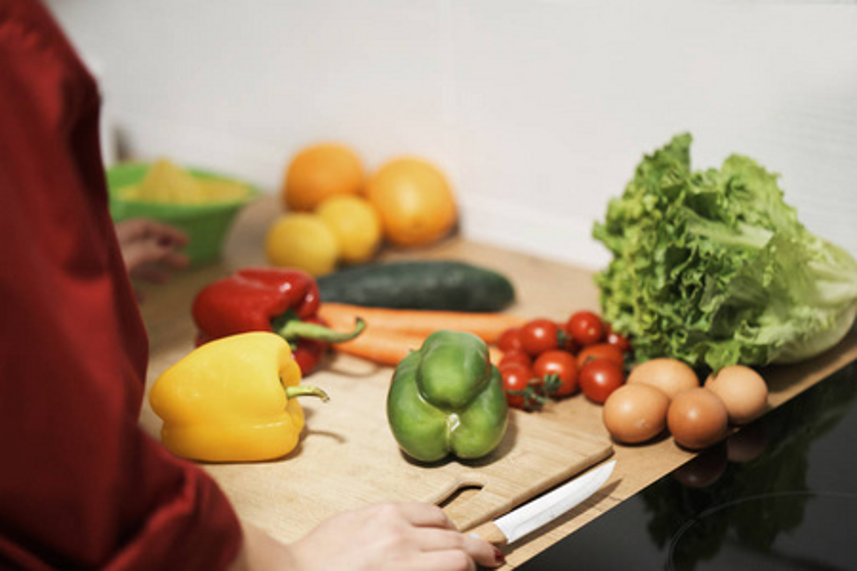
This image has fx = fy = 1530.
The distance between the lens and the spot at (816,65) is 1.2 meters.
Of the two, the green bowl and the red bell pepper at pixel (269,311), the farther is the green bowl.
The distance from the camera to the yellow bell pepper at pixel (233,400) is 1.1 meters.
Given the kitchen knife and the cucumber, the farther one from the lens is the cucumber.
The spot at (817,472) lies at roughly 1.1 meters from the camera.
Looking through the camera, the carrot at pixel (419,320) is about 1.3 meters away.
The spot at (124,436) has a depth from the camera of 0.9 meters.
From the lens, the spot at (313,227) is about 1.5 meters away.
